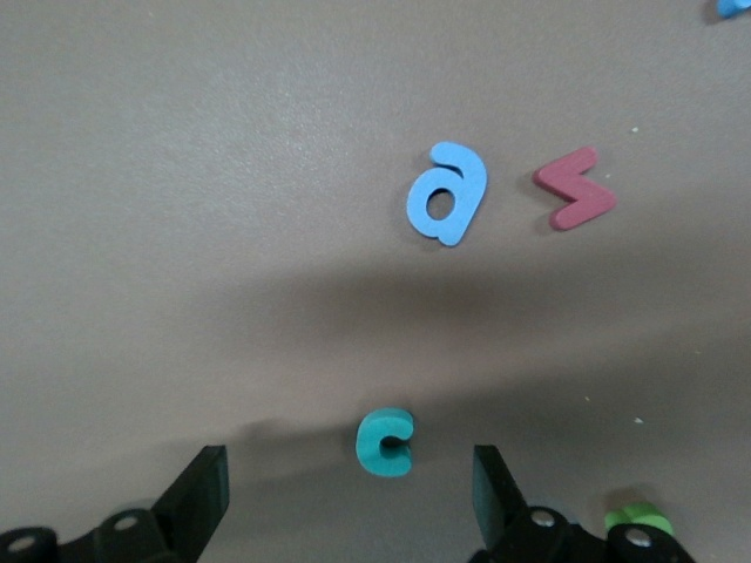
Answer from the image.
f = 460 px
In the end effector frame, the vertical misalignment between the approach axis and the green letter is 3.1 cm down.
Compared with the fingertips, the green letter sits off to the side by 11.4 cm to the right.
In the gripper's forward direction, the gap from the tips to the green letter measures 1.4 cm.
